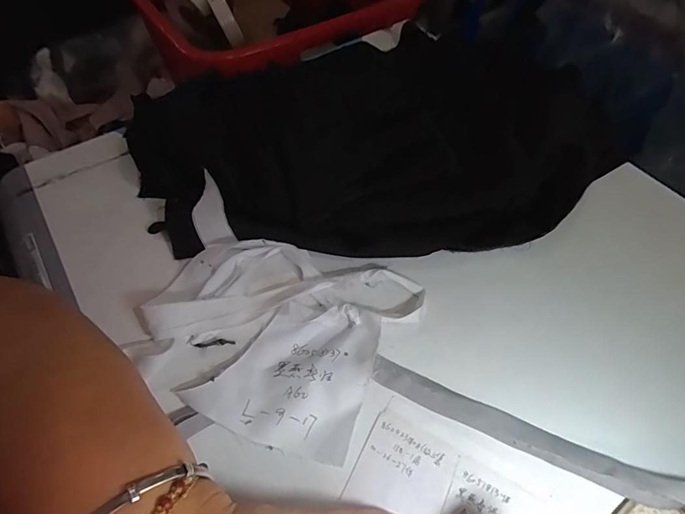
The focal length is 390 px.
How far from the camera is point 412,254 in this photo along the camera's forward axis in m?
0.328

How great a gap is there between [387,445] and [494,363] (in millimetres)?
102

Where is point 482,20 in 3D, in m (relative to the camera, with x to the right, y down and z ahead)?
(0.219, -0.371, 0.614)

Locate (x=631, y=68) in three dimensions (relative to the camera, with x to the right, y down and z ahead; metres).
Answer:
(0.371, -0.242, 0.503)

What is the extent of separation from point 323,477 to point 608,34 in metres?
0.587

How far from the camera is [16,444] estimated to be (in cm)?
19.2

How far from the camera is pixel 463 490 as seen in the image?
0.242 metres

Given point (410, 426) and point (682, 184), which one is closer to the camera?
point (410, 426)

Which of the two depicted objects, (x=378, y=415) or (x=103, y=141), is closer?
(x=378, y=415)

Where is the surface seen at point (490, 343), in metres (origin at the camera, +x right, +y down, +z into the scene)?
(0.114, 0.066, 0.301)

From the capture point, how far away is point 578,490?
0.244 meters

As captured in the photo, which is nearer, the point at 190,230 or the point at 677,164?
the point at 190,230

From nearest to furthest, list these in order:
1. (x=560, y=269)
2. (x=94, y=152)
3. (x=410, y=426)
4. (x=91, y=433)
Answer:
(x=91, y=433), (x=410, y=426), (x=560, y=269), (x=94, y=152)

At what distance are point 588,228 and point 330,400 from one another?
26.8 centimetres

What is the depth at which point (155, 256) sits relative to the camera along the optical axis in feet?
1.086

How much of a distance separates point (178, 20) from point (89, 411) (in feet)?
2.773

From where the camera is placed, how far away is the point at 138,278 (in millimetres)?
320

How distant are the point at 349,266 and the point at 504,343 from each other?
5.32 inches

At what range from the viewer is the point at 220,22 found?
0.703 metres

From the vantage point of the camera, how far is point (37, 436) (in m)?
0.192

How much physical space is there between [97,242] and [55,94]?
90.5 centimetres

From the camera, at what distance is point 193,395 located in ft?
0.858

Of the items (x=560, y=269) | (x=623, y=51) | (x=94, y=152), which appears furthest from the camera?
(x=623, y=51)
